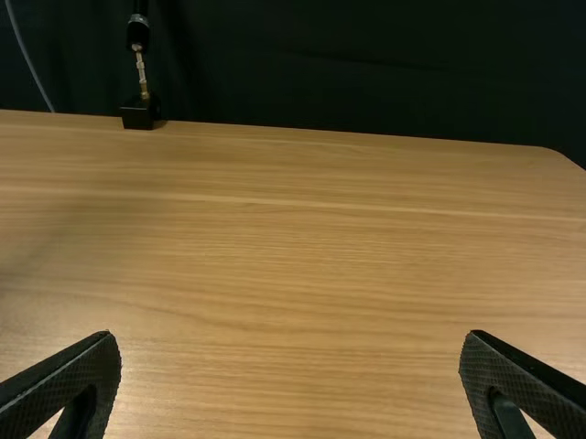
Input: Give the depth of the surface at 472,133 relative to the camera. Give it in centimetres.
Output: 68.4 centimetres
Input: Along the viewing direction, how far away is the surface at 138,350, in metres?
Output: 0.252 metres
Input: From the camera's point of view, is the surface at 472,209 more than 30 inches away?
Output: No
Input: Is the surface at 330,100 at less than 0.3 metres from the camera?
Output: No
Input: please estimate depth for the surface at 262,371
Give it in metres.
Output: 0.246 metres
